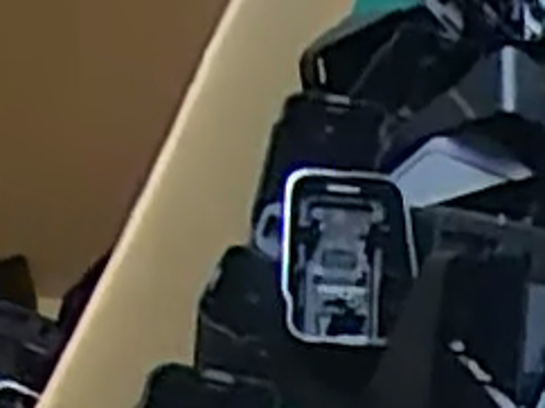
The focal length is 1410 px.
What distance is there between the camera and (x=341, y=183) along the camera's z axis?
49.3 centimetres

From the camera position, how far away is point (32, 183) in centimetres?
88.5

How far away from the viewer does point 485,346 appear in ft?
1.510

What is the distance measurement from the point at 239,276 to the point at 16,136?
16.37 inches

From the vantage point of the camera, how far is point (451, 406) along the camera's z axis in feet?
1.513

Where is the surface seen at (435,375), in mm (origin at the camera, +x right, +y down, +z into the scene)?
(55, 57, 466)

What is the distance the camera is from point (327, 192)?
1.617 ft

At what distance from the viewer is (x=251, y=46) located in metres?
0.997

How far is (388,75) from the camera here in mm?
598

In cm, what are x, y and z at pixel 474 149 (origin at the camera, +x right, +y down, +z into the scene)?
(7.6, -2.0, 52.9)

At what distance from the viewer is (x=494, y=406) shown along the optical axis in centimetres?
45.3

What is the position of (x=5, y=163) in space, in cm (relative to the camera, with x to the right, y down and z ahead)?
(-16.3, -2.5, 87.8)

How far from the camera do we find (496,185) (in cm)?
52.4
